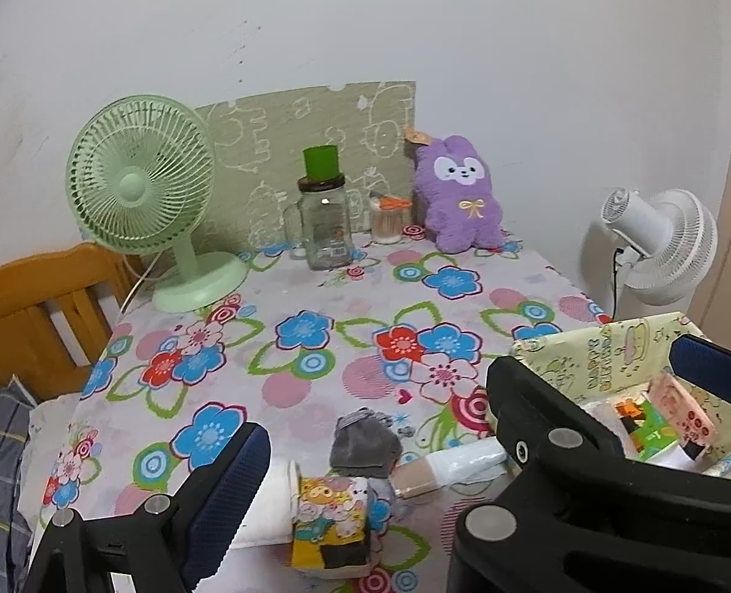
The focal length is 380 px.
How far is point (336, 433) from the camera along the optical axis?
28.5 cm

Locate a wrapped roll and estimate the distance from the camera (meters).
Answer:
(445,467), 0.260 meters

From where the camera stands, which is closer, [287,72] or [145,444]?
[145,444]

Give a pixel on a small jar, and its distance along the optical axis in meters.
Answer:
(388, 217), 0.629 meters

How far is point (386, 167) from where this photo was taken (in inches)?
26.38

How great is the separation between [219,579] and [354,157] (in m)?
0.646

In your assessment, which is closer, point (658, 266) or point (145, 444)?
point (145, 444)

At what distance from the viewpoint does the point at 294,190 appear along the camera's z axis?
0.661 metres

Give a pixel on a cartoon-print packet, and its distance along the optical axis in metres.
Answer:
(333,526), 0.220 metres

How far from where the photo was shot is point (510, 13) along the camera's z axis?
53.3 cm

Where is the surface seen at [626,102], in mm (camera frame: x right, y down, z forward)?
(596, -481, 646)

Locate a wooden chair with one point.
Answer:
(18, 318)

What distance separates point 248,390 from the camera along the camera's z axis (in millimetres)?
377

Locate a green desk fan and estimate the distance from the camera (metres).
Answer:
(141, 190), 0.388 metres

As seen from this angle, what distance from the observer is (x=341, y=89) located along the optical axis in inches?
22.98

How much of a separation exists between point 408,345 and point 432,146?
39.1cm

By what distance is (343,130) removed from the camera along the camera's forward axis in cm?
62.3

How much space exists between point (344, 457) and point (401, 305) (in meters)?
0.257

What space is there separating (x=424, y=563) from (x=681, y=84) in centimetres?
117.9

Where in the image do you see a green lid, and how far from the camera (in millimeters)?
(322, 164), 521 millimeters

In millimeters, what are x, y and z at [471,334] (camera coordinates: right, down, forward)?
(122, 44, 422)

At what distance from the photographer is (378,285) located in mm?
533

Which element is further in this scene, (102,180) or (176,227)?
(176,227)
